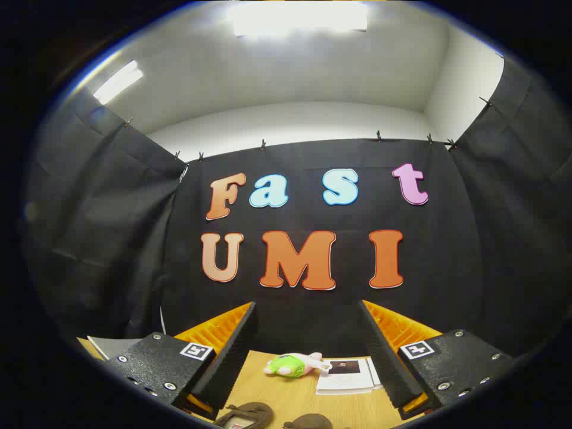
Query: Distance of the spot at (285, 302) from the lens (cm)? Return JSON.
Result: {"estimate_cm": 84.0}
Query: For the log: distance between the spot at (348, 107) and the spot at (327, 234) (cm)? Return JSON.
Result: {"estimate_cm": 178.3}
Query: The spot at (327, 234) or the spot at (300, 139): which one is farther away from the camera? Return JSON.
Result: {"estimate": "spot at (300, 139)"}
Query: What distance separates the spot at (286, 158) from the camera (cm)? Return JSON.
Result: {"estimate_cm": 128.0}
Query: Give me the range from the camera to the spot at (302, 246). (Unit: cm) Return JSON.
Result: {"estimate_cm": 94.5}
